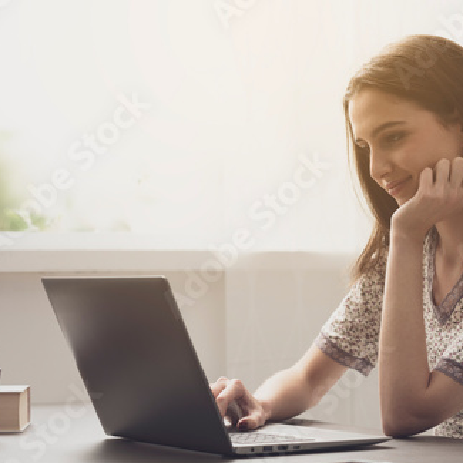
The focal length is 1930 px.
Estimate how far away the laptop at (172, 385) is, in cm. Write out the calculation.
Opposite edges: (42, 281), (387, 439)
Physical span ≈ 40.6 cm
Span in pixels = √((387 − 42)² + (439 − 281)²) = 379 px
Distance = focal length × physical span ÷ span in pixels = 1930 × 40.6 ÷ 379 = 206.7 cm
